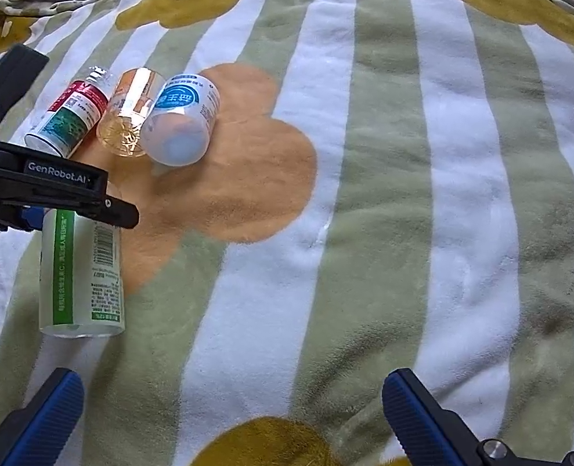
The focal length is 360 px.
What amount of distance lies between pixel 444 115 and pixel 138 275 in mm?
307

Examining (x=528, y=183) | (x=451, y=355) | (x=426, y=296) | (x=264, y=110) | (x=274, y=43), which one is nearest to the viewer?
(x=451, y=355)

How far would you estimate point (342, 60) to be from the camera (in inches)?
14.22

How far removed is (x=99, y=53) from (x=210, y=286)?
474 millimetres

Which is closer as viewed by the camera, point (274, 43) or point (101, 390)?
point (101, 390)

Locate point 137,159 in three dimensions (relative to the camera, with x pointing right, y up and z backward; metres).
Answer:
(-0.148, 0.078, -0.334)

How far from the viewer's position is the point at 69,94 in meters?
0.326

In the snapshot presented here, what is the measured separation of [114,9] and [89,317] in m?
0.659

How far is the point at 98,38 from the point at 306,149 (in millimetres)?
481

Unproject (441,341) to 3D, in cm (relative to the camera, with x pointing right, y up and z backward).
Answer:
(9.8, -6.4, -20.0)

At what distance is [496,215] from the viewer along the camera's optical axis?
0.792ft

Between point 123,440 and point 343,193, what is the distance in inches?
9.53

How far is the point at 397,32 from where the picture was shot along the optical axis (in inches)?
14.21

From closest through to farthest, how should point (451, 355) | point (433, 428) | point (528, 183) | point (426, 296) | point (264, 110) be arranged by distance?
point (433, 428) → point (451, 355) → point (426, 296) → point (528, 183) → point (264, 110)

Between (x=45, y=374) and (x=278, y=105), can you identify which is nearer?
(x=45, y=374)

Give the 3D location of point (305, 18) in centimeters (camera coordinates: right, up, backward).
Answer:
(3.5, 28.5, -41.2)

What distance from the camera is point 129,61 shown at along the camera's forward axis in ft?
1.452

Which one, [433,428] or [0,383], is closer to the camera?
[433,428]

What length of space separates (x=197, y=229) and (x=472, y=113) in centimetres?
28.0

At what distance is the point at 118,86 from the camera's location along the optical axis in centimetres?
32.1

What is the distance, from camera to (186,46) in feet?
1.405

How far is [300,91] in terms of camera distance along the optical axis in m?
0.339

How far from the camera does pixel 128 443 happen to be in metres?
0.198
